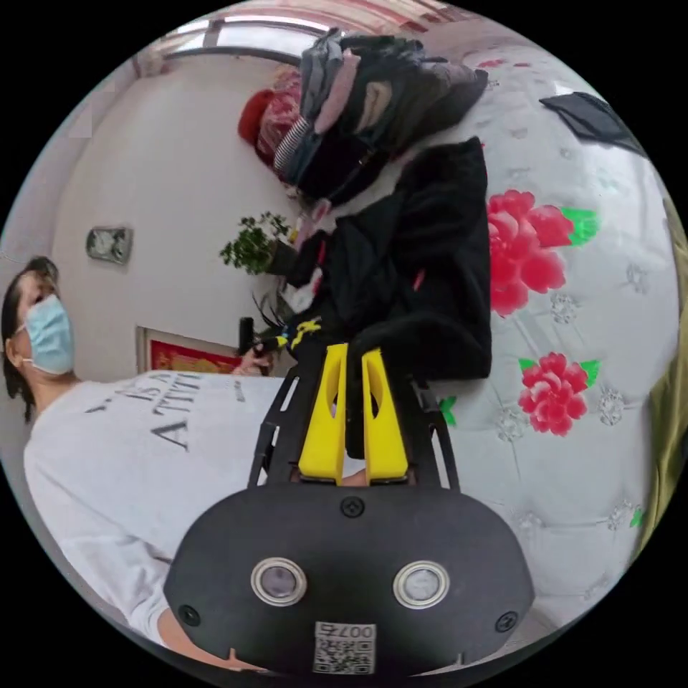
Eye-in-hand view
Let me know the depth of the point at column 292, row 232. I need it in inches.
47.3 in

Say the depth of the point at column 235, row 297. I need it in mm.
1412 mm

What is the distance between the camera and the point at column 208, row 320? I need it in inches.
54.9 in

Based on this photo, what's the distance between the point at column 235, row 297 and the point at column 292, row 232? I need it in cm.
66.4 cm

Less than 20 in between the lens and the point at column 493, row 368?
yep

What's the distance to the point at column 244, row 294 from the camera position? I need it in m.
1.431 m

